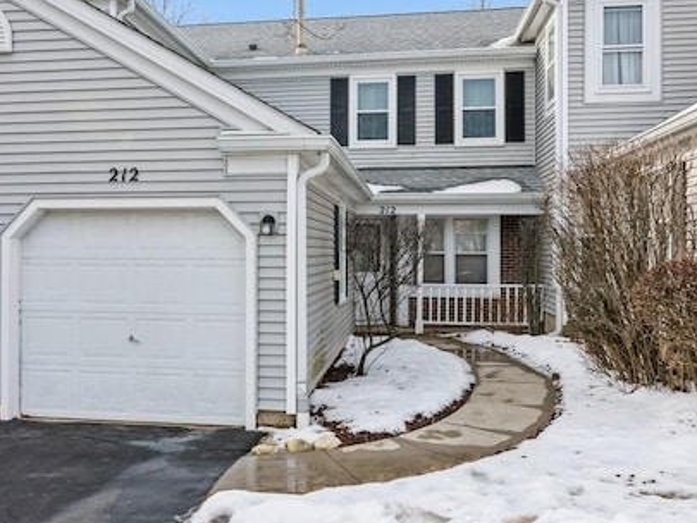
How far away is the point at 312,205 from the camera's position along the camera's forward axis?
308 inches

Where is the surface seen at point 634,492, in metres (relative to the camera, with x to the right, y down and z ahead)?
(1.94, 1.58, 4.73)

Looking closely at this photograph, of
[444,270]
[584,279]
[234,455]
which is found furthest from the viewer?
[444,270]

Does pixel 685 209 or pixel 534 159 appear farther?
pixel 534 159

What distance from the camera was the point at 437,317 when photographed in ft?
47.3

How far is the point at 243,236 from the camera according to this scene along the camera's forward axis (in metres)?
6.85

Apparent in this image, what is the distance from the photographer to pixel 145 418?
700 cm

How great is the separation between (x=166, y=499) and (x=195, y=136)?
3.64 meters

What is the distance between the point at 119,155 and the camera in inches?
273

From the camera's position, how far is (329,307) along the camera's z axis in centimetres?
923

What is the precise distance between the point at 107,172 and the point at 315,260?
8.36ft

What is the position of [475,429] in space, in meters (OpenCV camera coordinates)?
(1.22, 1.62, 6.61)

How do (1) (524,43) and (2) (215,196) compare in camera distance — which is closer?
(2) (215,196)

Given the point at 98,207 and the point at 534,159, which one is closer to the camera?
the point at 98,207

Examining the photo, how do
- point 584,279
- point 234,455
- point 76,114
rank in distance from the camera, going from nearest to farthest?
point 234,455
point 76,114
point 584,279

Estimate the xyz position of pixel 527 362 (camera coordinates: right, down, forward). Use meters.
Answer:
(2.67, 1.51, 10.32)

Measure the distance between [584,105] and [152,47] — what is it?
27.6 feet

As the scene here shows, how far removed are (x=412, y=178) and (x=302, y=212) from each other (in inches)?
342

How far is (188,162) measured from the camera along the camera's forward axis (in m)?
6.86

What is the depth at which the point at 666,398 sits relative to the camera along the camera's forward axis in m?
7.28

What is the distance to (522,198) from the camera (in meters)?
13.5

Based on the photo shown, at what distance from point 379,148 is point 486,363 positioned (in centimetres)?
705

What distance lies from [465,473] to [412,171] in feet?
36.1
